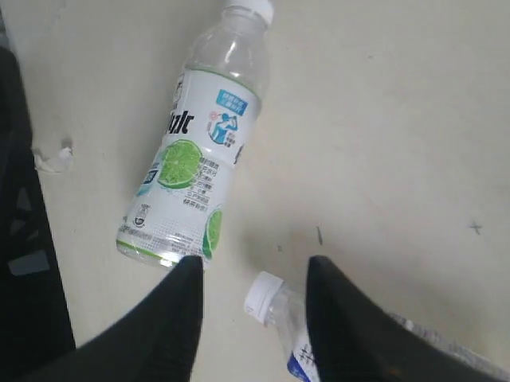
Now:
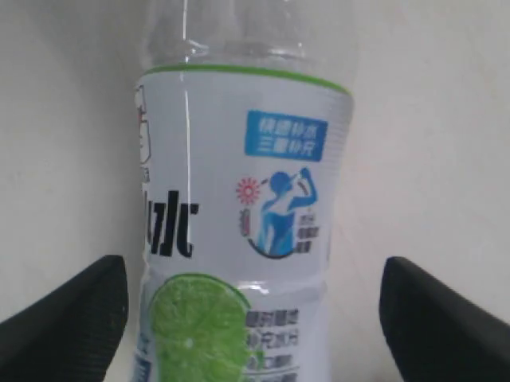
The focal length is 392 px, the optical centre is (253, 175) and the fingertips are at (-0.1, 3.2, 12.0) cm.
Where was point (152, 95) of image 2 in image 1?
[187, 77]
